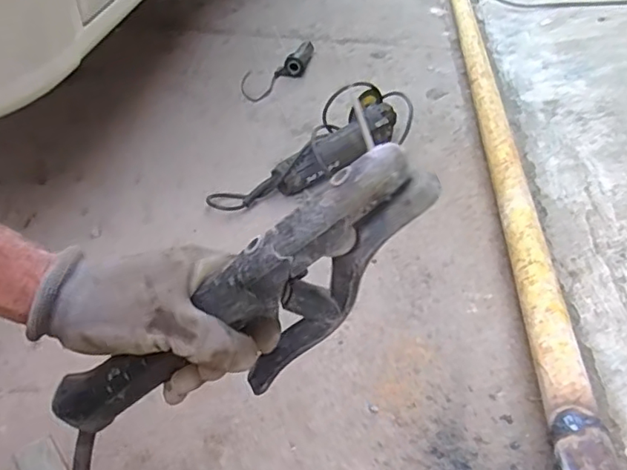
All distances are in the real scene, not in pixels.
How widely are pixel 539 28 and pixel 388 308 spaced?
3.372 ft

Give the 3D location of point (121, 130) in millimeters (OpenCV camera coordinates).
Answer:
(-387, -211, 1156)

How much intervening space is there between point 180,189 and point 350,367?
18.01 inches

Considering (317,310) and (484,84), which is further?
(484,84)

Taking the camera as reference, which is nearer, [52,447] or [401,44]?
[52,447]

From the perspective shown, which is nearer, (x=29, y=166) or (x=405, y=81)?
(x=29, y=166)

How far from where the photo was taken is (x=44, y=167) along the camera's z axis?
111.4 centimetres

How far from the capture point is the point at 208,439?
0.609m

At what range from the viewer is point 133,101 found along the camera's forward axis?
124.8 centimetres

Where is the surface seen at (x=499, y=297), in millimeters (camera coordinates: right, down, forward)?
(249, 84, 766)

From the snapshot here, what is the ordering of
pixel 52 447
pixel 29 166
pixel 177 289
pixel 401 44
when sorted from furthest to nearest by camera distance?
1. pixel 401 44
2. pixel 29 166
3. pixel 52 447
4. pixel 177 289

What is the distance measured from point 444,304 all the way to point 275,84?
2.354 ft

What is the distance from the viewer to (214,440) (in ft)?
1.997

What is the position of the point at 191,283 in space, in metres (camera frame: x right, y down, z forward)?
(-0.075, 0.030, 0.353)

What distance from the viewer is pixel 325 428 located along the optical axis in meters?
0.615

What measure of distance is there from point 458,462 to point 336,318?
0.323 metres

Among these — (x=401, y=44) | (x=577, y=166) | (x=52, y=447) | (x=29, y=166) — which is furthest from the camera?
(x=401, y=44)

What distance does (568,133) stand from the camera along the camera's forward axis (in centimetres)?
103.3

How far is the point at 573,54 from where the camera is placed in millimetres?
1259

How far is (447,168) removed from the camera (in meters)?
1.012

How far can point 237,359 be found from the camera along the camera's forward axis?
338 millimetres

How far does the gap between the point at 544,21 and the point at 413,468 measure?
1.261 meters

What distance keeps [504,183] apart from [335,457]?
1.562ft
